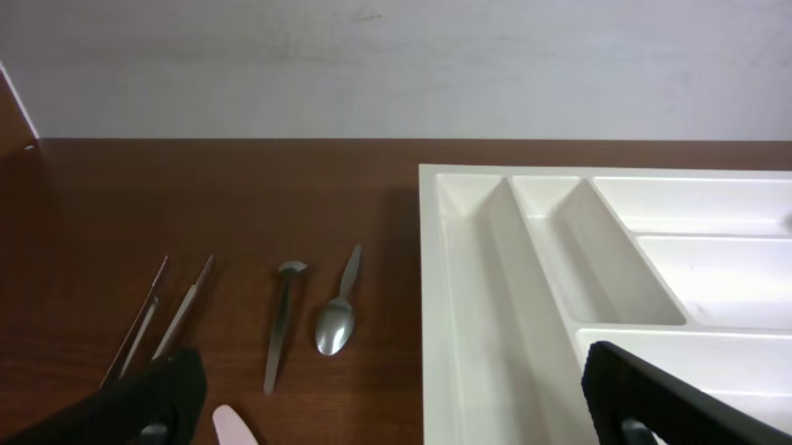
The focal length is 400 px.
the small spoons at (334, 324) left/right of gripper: Left.
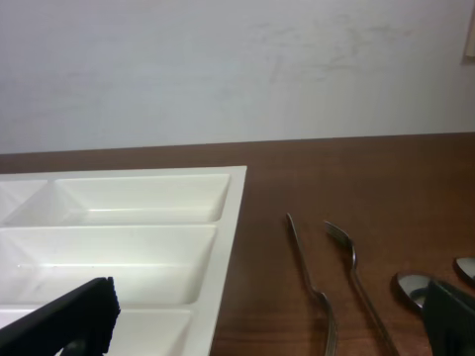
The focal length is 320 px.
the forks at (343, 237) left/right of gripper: Right.
